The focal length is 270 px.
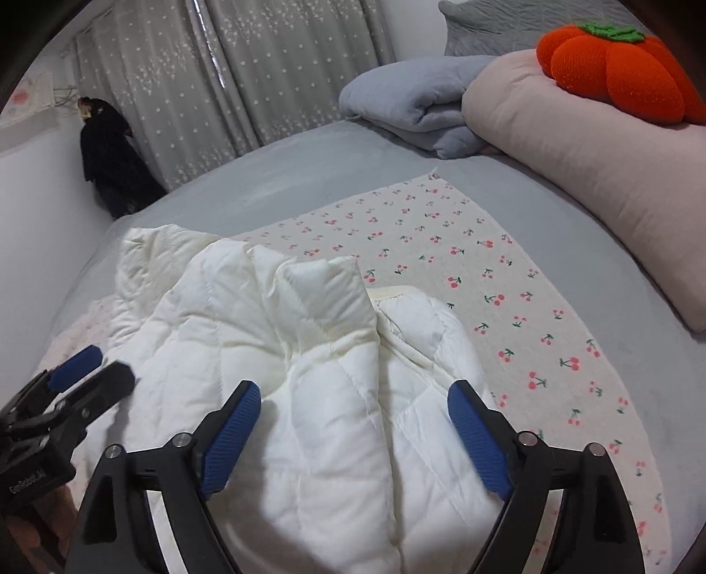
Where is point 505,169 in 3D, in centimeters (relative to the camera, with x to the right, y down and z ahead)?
(26.8, -25.4, 38.8)

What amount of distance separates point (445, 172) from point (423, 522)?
47.7 centimetres

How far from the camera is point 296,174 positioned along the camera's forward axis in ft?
1.923

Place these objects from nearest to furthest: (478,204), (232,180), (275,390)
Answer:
(275,390) → (478,204) → (232,180)

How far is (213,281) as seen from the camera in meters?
0.156

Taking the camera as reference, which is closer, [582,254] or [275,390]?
[275,390]

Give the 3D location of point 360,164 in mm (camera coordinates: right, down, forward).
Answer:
(11, -318, 531)

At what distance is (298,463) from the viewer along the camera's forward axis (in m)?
0.105

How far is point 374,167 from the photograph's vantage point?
0.497 meters

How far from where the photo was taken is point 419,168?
44.8 cm

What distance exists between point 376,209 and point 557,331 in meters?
0.284

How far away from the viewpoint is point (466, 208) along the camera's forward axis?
0.320 m

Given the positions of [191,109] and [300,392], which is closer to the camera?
[300,392]

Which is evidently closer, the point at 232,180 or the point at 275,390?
the point at 275,390

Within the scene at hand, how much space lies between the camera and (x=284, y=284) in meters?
0.139

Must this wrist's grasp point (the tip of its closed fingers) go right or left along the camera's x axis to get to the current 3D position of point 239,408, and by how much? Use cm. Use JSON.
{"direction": "left", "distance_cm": 4.6}

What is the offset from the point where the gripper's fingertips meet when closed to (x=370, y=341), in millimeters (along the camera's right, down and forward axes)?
(7, -21, 11)

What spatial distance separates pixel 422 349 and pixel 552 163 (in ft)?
1.301

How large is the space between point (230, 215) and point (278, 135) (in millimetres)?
1751

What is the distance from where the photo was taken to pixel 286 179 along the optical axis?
0.579m

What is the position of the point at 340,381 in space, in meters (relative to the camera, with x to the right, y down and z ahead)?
(-0.007, 0.033, 0.125)

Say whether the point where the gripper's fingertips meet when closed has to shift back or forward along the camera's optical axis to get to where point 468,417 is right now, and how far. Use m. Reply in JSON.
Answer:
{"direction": "back", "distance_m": 0.040}

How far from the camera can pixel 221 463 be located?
7.0 cm

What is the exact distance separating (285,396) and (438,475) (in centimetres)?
8.4

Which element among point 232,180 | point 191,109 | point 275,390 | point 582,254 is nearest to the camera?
point 275,390

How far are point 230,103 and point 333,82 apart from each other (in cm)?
80.9

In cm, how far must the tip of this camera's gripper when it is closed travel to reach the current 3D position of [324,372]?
1.8
